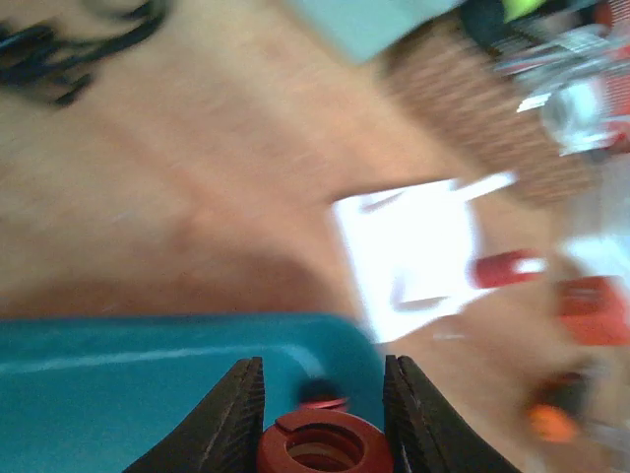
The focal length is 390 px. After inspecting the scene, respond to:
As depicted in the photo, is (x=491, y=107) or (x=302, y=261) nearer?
(x=302, y=261)

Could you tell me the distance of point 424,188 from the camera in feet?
1.244

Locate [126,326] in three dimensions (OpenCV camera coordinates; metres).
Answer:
(-0.086, 0.038, 0.168)

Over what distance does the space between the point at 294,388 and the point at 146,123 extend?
0.208 meters

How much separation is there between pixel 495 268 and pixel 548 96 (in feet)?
0.722

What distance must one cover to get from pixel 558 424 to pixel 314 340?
0.282 metres

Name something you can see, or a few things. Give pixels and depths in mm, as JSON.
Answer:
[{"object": "teal tray", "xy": [118, 394], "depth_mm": 211}, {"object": "large red spring", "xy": [320, 445], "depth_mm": 90}]

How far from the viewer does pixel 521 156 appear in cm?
40.8

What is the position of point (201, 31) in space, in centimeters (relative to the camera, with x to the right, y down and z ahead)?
(-9.5, -16.6, 30.0)

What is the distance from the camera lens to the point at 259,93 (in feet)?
1.038

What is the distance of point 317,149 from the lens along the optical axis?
1.102ft

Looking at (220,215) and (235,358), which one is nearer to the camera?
(235,358)

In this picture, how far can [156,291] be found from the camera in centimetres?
23.7

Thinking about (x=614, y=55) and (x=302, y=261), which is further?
(x=614, y=55)

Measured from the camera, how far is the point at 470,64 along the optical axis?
34.2 centimetres

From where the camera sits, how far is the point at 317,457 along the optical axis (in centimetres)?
8.8

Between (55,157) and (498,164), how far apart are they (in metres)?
0.409

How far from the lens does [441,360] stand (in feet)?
1.170
